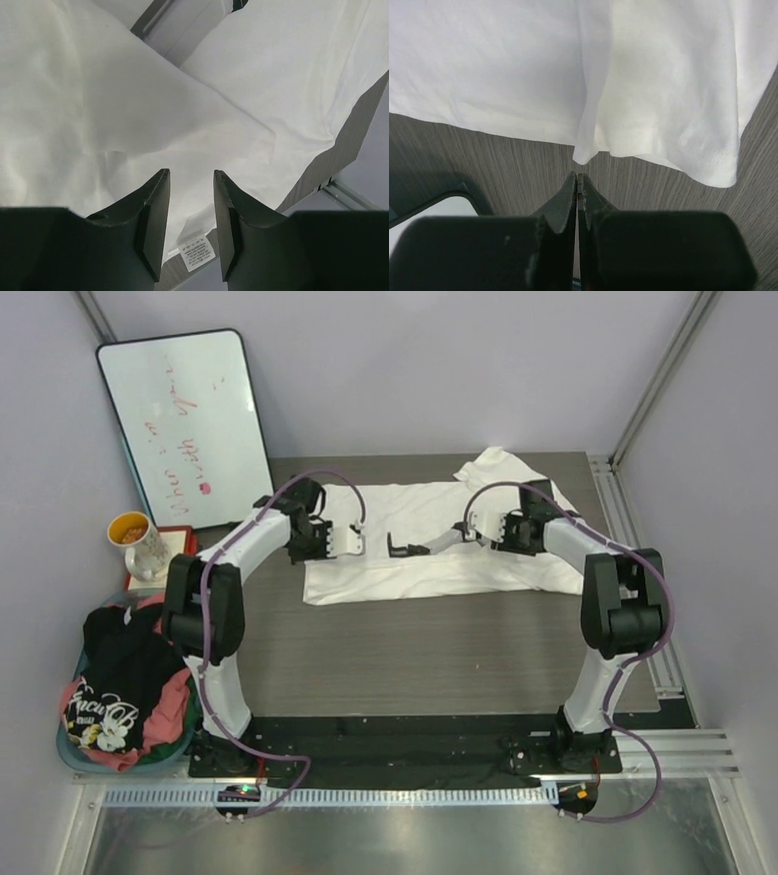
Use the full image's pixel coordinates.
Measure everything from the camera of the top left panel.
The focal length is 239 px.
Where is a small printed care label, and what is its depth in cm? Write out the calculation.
Location: (196, 253)
Edges: (183, 259), (211, 245)
Span in pixels = sqrt((211 - 183)**2 + (259 - 245)**2) = 31 px
Physical span ~ 2.9 cm
Distance = focal length * physical span / span in pixels = 239 * 2.9 / 31 = 22.4 cm
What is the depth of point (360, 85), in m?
0.28
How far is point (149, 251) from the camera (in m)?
0.09
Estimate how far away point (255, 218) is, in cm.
7.1
